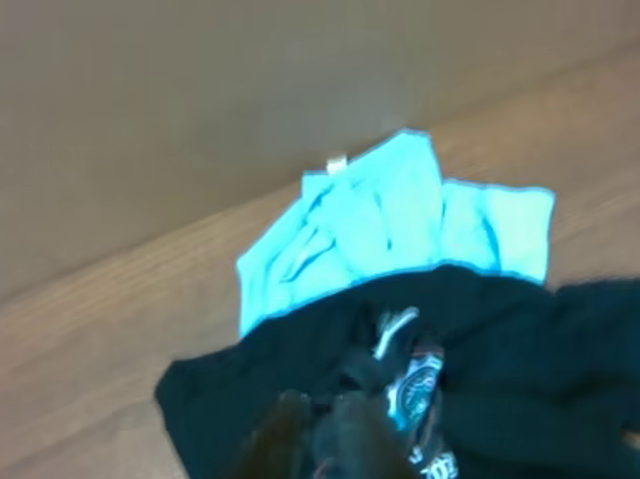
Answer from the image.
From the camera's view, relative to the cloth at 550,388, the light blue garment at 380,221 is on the left.
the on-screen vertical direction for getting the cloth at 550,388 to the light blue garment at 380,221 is up
